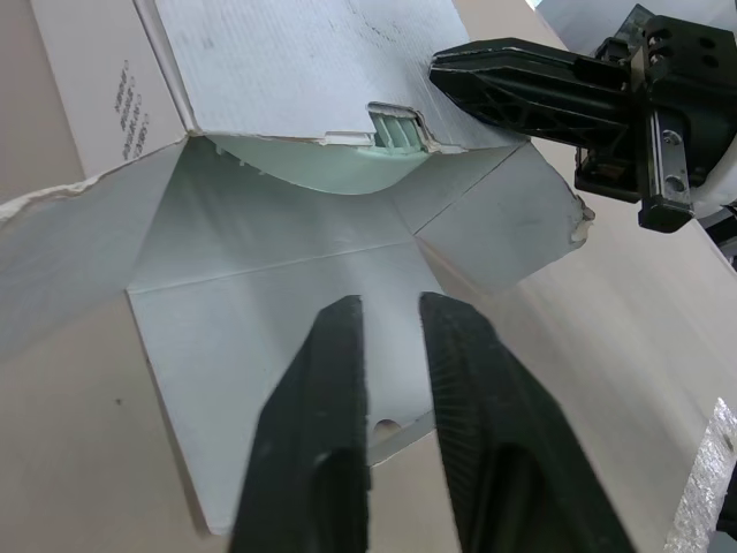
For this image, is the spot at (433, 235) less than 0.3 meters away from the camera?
yes
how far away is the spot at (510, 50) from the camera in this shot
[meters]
0.169 meters
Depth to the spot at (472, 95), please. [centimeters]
17.0 centimeters
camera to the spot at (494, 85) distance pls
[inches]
6.5 inches
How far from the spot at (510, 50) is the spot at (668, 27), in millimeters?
57 millimeters
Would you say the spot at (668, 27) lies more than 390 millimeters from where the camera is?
no
